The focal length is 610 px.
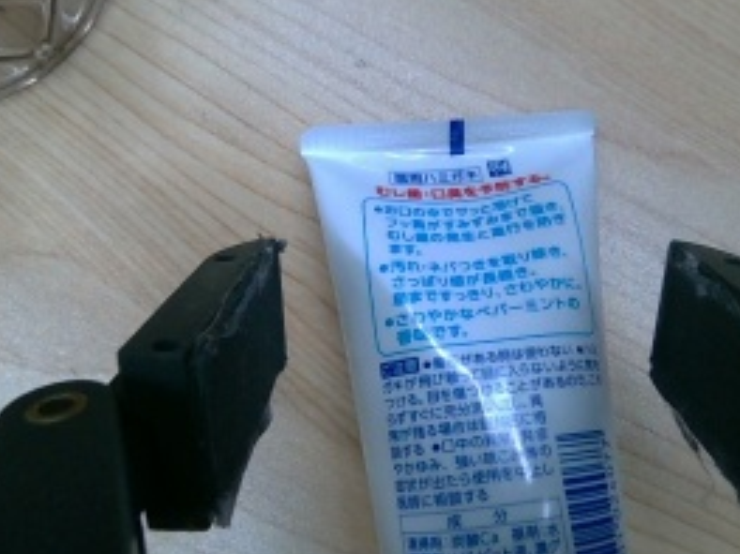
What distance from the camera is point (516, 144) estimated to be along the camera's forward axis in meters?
0.124

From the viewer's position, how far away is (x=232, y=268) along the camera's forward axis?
9.1 cm

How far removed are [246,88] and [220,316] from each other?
0.077 metres

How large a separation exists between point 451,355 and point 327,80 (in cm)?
7.0

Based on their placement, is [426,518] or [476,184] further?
[476,184]

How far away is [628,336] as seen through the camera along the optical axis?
0.129 meters

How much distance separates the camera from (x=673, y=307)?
0.089 metres

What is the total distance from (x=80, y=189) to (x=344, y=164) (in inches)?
2.32

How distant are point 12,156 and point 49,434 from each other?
0.315 feet

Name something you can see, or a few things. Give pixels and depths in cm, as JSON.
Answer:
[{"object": "white toothpaste tube", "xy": [471, 277], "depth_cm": 11.3}]

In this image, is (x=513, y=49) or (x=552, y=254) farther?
(x=513, y=49)

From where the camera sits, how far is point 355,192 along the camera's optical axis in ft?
0.399

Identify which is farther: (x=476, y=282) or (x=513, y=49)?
(x=513, y=49)

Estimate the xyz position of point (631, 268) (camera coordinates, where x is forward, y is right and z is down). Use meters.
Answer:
(0.131, 0.058, -0.002)

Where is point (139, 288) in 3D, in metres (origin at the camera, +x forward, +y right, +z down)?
(0.134, -0.049, 0.002)

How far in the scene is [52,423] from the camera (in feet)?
0.217

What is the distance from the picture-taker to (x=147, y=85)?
0.139 meters

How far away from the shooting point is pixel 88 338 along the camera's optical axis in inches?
5.25
